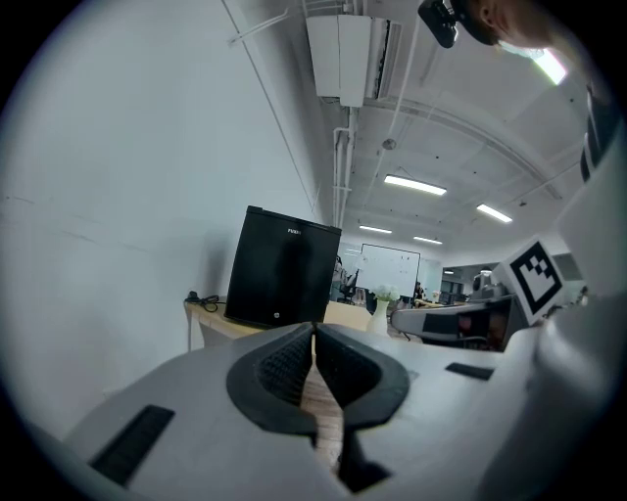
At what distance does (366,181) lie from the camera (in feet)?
13.306

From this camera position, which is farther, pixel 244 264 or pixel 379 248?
pixel 379 248

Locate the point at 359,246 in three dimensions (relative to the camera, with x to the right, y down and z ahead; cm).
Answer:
(165.4, -17.0, 518.3)

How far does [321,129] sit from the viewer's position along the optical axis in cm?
210.3

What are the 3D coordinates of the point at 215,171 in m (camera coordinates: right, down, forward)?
(-0.498, -0.403, 0.619)

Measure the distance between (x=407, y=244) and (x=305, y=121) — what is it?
5111 mm

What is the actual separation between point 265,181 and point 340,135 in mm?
1545

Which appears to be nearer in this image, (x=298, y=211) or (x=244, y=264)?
(x=244, y=264)

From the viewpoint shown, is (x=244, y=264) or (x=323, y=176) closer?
(x=244, y=264)

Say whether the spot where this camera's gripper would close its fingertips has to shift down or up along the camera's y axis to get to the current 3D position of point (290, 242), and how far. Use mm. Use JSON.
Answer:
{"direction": "up", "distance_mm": 88}

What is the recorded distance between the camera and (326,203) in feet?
14.556

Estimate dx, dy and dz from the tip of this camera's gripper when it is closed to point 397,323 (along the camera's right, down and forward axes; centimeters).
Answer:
(8.3, 2.5, 2.8)

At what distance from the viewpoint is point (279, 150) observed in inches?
46.93

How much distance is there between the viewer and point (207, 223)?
656 millimetres

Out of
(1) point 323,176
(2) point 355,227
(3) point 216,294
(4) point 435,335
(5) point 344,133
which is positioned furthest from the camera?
(2) point 355,227

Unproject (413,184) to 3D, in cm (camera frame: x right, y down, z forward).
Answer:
(188.4, -124.5, 231.7)

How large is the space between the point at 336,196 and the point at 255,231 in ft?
10.614

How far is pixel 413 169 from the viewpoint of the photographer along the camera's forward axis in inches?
116.49

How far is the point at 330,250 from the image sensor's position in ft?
2.086

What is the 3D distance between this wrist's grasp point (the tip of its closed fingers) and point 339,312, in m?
1.117

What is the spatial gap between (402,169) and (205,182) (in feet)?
13.422

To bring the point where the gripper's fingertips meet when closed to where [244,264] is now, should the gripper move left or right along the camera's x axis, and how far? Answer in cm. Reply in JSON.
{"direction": "left", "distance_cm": 27.8}

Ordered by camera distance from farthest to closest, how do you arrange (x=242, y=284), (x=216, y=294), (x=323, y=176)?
(x=323, y=176), (x=216, y=294), (x=242, y=284)

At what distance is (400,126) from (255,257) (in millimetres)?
3247

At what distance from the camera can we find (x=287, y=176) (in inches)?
59.10

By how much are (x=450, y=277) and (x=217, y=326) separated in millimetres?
7146

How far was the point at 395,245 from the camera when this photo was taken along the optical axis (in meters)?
5.010
